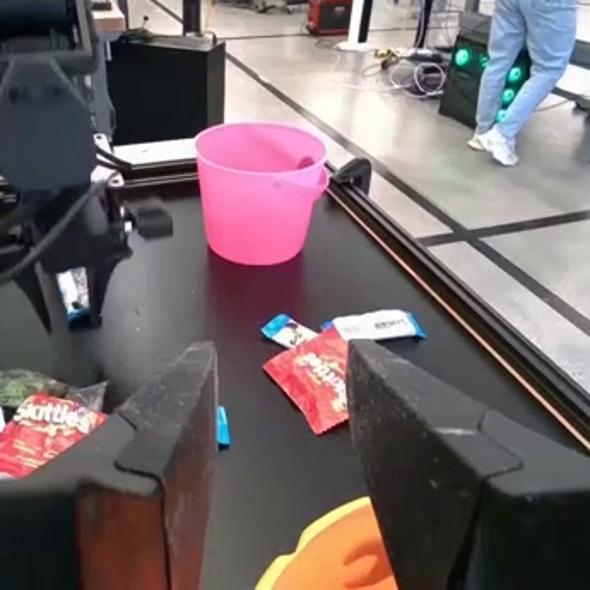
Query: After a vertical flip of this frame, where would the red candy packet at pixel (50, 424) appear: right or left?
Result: left
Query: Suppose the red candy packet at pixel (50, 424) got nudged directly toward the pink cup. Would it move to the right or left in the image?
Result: right
